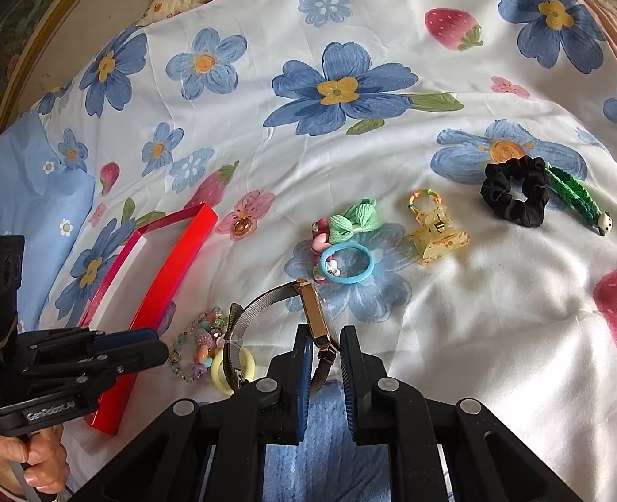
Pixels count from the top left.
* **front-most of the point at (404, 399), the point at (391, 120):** point at (404, 399)
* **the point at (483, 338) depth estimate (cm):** 12.9
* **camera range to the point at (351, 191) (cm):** 26.0
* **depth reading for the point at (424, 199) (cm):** 21.4
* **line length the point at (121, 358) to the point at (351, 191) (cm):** 24.0
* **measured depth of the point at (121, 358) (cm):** 13.4
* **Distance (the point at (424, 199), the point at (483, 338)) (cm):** 12.7
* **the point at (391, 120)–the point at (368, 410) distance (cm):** 36.4
